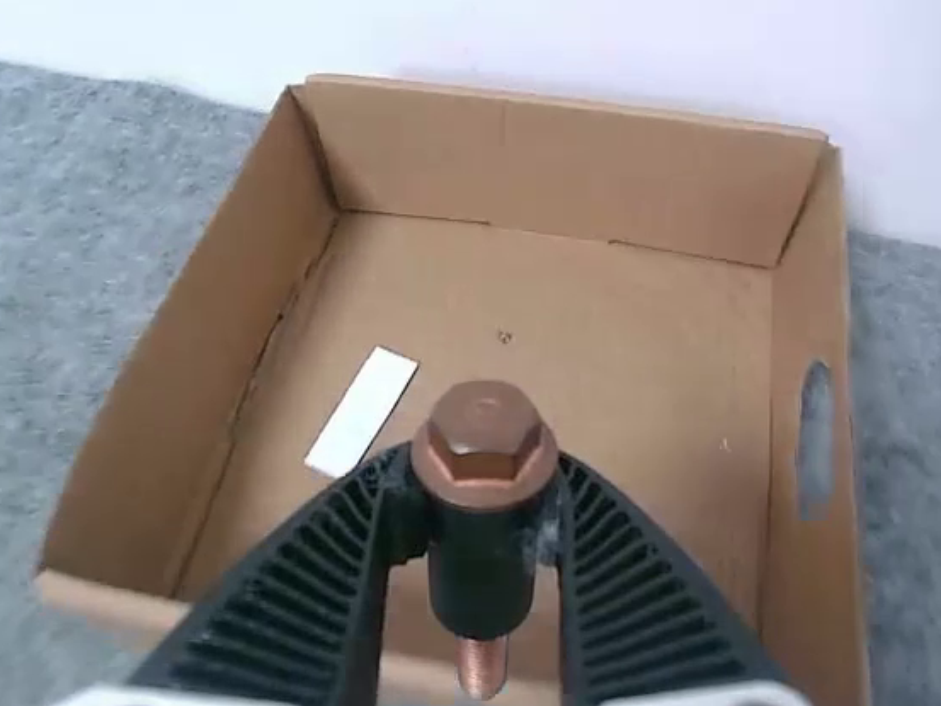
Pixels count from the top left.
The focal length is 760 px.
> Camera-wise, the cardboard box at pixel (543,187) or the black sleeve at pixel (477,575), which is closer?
black sleeve
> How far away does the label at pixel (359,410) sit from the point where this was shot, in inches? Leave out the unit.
11.0
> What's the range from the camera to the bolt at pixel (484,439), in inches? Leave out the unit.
4.4
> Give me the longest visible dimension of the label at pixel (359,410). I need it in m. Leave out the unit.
0.053
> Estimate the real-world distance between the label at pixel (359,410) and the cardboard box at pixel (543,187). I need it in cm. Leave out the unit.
11.2
